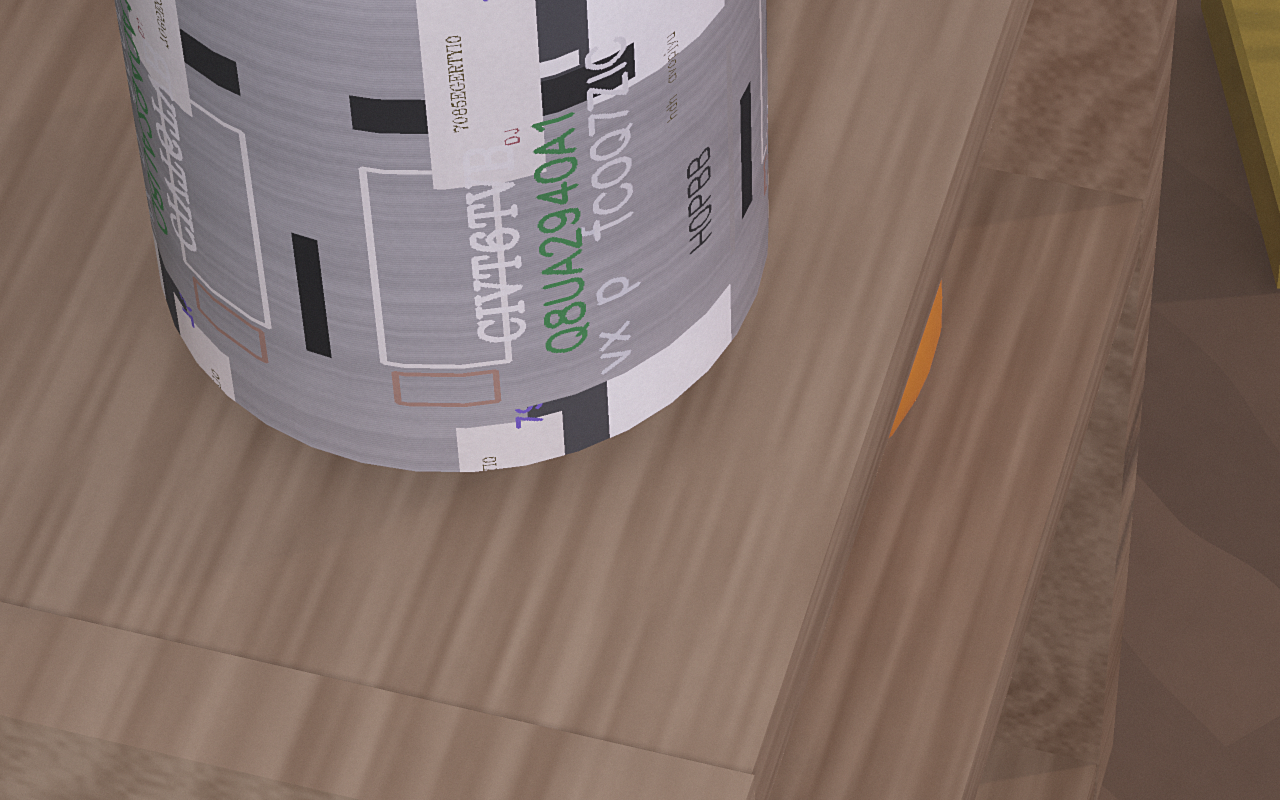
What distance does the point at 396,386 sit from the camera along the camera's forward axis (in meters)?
0.647

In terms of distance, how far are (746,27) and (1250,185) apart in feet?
2.027

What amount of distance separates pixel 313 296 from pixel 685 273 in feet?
0.166

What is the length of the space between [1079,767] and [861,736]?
24.0 cm

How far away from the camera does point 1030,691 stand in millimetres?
1095

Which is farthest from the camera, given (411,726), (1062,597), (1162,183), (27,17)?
(1162,183)

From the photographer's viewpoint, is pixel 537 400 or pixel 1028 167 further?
pixel 1028 167

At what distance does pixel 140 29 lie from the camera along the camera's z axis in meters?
0.622

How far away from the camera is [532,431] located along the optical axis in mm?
656

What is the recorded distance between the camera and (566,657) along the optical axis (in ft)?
2.127

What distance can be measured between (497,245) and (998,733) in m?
0.507

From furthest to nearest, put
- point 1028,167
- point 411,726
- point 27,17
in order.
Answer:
point 1028,167 > point 27,17 > point 411,726

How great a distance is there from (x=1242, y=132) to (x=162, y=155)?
635mm

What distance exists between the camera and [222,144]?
622 millimetres

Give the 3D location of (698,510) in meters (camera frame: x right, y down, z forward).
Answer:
(0.008, 0.015, 0.663)

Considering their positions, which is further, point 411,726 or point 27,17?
point 27,17

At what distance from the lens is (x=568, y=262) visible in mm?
631

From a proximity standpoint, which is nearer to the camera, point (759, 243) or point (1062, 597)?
point (759, 243)

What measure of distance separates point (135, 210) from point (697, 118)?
10.7cm

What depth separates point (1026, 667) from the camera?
1088 millimetres

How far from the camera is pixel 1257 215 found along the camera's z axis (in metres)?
1.229

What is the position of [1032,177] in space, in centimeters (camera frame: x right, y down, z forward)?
(7.7, -4.4, 95.9)

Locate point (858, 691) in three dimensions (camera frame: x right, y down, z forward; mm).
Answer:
(40, 53, 884)
